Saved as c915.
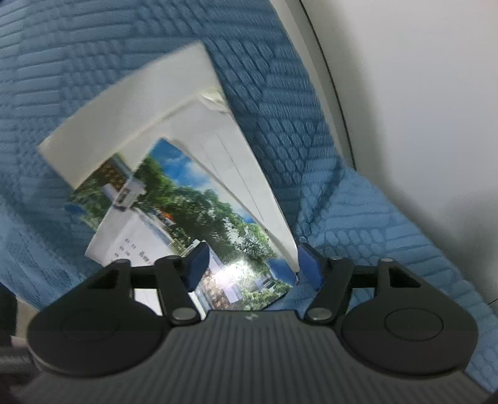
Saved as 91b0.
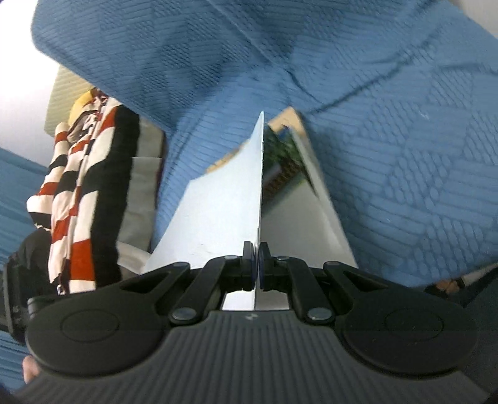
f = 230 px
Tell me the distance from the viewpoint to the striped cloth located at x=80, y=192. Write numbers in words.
forty-six centimetres
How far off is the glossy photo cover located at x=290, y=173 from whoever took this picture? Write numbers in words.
twenty-three centimetres
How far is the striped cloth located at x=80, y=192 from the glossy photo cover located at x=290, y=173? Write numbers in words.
fifty-two centimetres
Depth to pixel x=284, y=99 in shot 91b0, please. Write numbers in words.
thirty-three centimetres
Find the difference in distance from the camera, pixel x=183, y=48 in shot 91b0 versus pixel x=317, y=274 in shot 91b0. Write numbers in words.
twenty-seven centimetres
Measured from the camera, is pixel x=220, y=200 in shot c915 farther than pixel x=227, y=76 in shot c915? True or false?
true
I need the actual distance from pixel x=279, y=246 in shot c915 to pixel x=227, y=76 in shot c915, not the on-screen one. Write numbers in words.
fourteen centimetres
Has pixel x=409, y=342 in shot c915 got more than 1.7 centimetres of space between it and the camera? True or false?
true
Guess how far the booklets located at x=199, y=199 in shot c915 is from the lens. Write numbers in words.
eighteen centimetres
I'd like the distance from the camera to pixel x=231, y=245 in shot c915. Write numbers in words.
nineteen centimetres
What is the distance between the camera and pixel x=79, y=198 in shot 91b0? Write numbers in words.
forty-six centimetres
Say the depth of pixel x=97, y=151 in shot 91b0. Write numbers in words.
forty-nine centimetres
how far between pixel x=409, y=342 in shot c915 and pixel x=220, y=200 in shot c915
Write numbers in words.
sixteen centimetres
